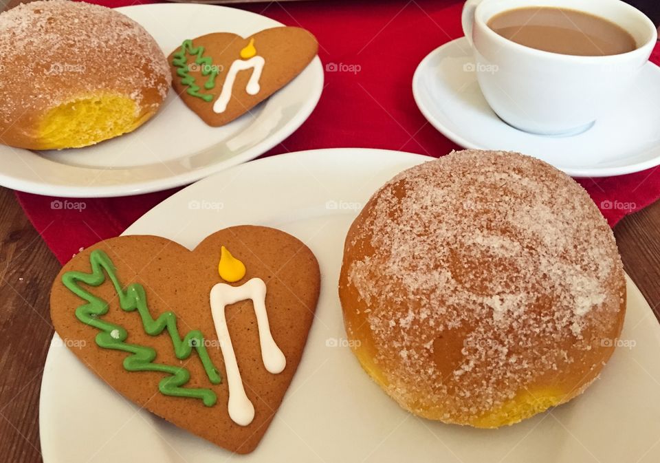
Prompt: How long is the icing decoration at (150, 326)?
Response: approximately 2.6 inches

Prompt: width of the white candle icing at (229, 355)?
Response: approximately 0.7 inches

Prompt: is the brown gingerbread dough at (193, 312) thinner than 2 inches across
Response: nope

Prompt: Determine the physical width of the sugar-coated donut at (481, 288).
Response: approximately 3.5 inches

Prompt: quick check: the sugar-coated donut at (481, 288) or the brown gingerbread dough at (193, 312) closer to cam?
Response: the sugar-coated donut

